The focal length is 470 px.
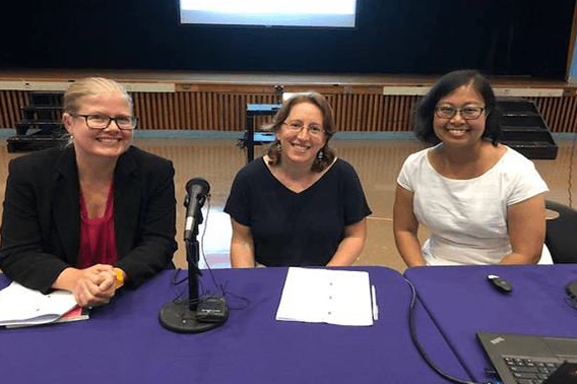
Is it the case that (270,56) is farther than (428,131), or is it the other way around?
(270,56)

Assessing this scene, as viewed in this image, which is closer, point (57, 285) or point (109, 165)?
point (57, 285)

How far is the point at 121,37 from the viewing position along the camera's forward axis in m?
7.01

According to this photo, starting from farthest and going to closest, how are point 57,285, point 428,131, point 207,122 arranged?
point 207,122 → point 428,131 → point 57,285

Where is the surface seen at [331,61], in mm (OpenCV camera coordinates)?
(668, -2019, 7319)

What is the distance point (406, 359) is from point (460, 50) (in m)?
7.13

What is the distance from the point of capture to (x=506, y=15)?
23.4 ft

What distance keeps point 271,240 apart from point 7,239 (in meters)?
0.91

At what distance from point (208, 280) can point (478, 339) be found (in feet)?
2.55

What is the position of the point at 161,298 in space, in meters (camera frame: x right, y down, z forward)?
(-0.36, 0.30, 1.36)

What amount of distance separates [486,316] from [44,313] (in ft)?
3.82

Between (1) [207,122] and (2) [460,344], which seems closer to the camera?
(2) [460,344]

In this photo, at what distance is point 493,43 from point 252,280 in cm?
718

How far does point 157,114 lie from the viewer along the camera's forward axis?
625 cm

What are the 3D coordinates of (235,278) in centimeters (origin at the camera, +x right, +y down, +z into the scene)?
(-16, 27, 146)

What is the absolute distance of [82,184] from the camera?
160 cm

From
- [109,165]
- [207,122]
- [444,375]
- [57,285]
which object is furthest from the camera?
[207,122]

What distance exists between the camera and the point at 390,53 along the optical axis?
734cm

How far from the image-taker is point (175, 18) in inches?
274

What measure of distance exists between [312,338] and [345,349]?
90 mm

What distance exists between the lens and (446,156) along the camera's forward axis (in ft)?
6.36

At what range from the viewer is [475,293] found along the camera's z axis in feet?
4.57

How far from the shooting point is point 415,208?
6.46 ft
